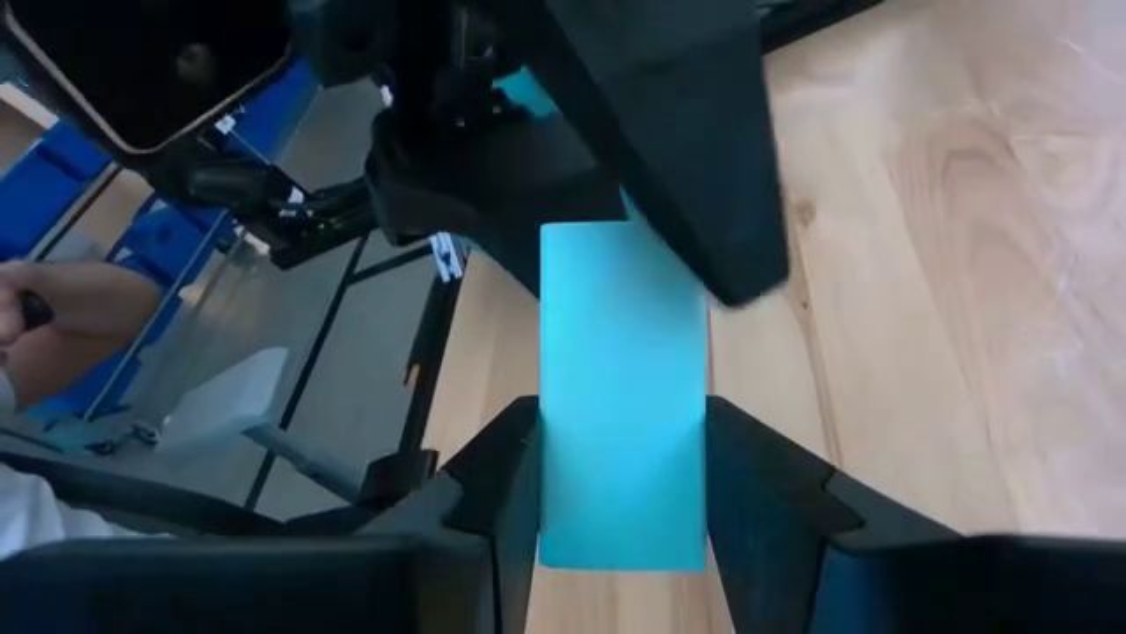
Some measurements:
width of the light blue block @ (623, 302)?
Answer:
28 mm
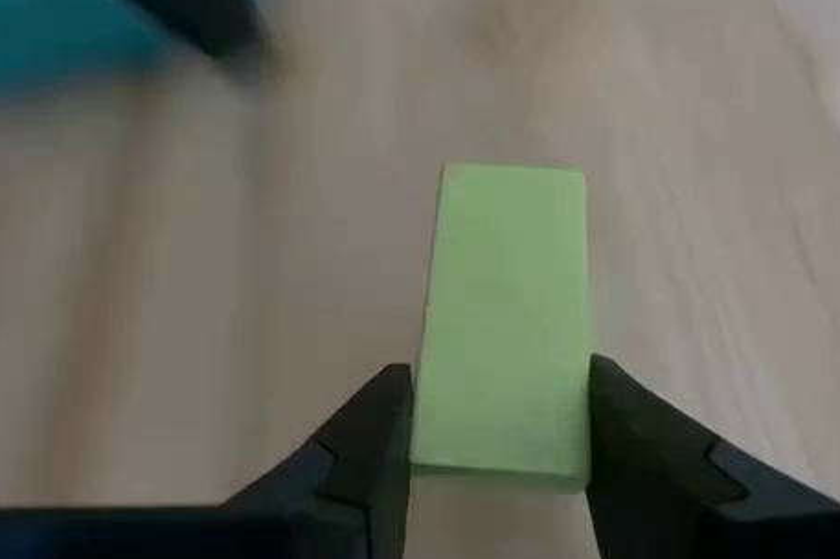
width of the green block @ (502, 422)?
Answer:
28 mm
